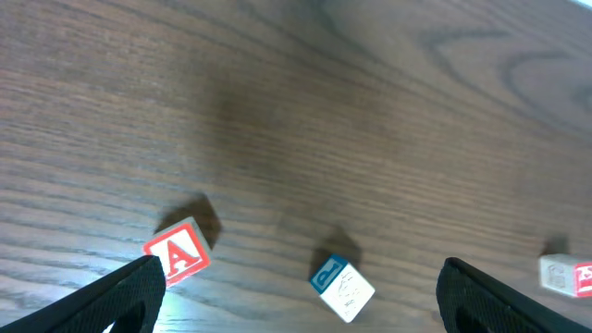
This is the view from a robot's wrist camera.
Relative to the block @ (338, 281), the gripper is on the left.
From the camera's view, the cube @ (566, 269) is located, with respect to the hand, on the right.
